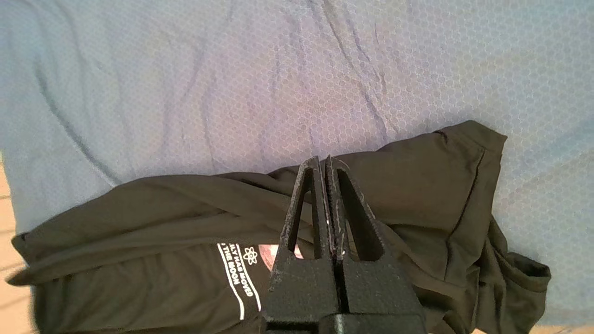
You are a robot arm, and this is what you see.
[request] Hey, which is nearer the camera, the spot at pixel (219, 147) or the spot at pixel (37, 83)?
[reply] the spot at pixel (219, 147)
[request] Work out how far the garment at (138, 222) is from the camera's viewpoint. Round it.
[reply] 41 centimeters
[request] What's the distance between the garment at (138, 222) and the spot at pixel (38, 152)? Round it.
[reply] 24 centimeters
[request] What's the distance from my viewpoint to the spot at pixel (526, 79)? Round it.
[reply] 29 centimeters
[request] At what distance from the camera does the spot at pixel (280, 15) appear? Round it.
[reply] 36 centimeters
